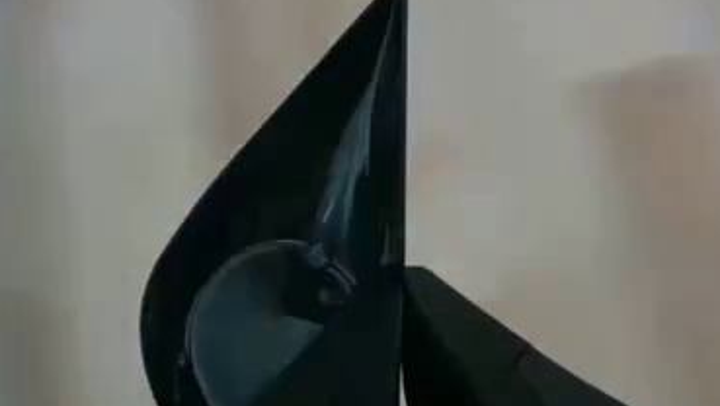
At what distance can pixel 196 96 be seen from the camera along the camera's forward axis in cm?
31.0

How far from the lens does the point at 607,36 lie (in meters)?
0.259

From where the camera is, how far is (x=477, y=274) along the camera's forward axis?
0.836 ft

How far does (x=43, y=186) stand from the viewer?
32.7 cm

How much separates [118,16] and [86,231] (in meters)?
0.118

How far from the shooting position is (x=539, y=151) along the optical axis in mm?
257

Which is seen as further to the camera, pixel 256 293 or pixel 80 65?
pixel 80 65

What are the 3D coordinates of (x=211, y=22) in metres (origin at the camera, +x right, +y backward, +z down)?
(-0.076, -0.317, -0.092)

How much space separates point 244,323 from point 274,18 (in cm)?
21.5

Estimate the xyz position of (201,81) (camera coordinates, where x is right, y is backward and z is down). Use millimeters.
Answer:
(-79, -312, -61)

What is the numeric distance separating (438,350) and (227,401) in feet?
0.205

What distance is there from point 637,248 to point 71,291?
10.14 inches

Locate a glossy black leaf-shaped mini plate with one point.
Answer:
(299, 254)

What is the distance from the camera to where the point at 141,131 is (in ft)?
1.037

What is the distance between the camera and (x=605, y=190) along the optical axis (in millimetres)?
247

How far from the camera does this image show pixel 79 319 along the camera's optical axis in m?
0.304

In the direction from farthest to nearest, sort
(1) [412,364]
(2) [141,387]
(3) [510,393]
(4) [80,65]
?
(4) [80,65]
(2) [141,387]
(1) [412,364]
(3) [510,393]

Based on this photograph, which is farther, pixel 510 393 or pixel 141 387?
pixel 141 387
